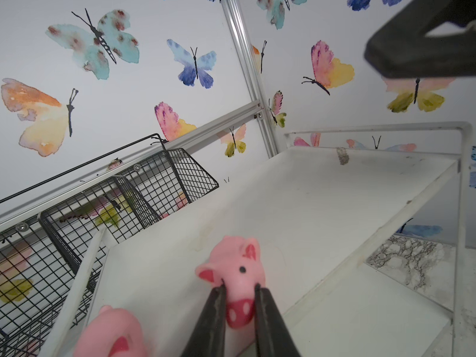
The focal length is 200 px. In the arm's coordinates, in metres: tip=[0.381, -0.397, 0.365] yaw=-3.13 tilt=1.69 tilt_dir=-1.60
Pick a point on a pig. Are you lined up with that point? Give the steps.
Pig: at (236, 265)
Going straight down, the gripper lands at: (237, 295)
Gap right in the image ≈ 0.003 m
Gap up in the image ≈ 0.005 m
Image right, in the arm's axes = (cos(yaw), sin(yaw)) = (cos(-3.13), sin(-3.13)) = (-1.000, -0.012)
Image up, in the arm's axes = (-sin(yaw), cos(yaw)) = (0.012, -1.000)
Move = gap right × image right + gap up × image up = 0.003 × (-1.000, -0.012) + 0.005 × (0.012, -1.000) = (-0.003, -0.005) m
New position = tip + move = (0.381, -0.397) + (-0.003, -0.005) = (0.378, -0.402) m
Length of the move = √((-0.003)² + (-0.005)²) = 0.006 m
Lined up (within 0.02 m)? 0.006 < 0.02, so yes
